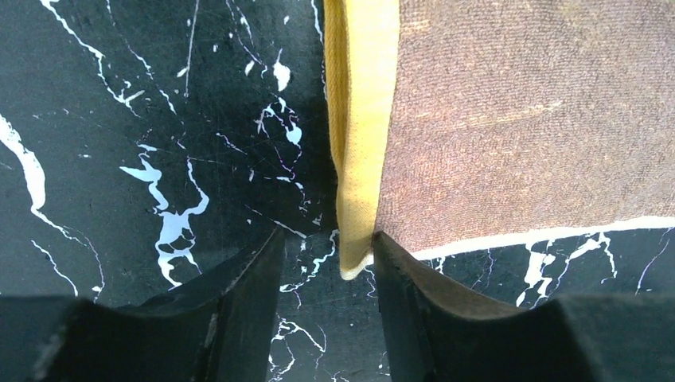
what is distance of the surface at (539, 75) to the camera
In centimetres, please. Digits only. 13
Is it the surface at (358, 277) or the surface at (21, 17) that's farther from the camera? surface at (358, 277)
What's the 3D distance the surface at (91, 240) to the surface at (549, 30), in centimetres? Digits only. 19
